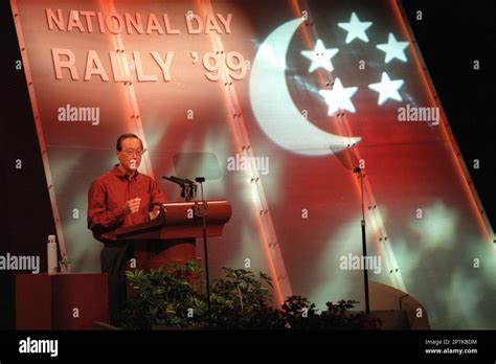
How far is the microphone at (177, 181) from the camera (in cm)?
1476.6
